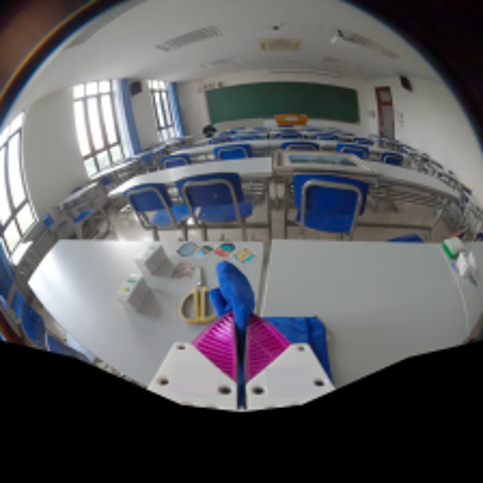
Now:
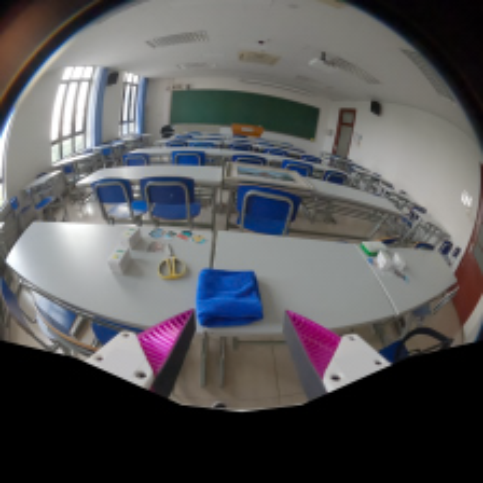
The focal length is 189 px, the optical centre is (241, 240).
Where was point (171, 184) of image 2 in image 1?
[212, 182]
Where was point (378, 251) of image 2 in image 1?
[459, 251]
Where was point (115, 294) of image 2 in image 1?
[125, 339]
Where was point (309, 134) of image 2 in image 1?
[353, 118]
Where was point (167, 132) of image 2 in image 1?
[209, 132]
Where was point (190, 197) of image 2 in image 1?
[238, 195]
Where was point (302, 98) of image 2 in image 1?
[337, 81]
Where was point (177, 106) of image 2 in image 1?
[214, 105]
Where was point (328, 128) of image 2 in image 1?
[370, 109]
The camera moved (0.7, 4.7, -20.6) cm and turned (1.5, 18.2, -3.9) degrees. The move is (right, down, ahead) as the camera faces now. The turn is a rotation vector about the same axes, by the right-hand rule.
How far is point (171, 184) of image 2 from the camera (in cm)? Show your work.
Same point in image 1: (212, 182)
Lens distortion: too large to triangulate
Depth: about 107.8 cm
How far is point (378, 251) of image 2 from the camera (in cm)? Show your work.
Same point in image 1: (459, 251)
Lens distortion: too large to triangulate
Depth: about 67.7 cm
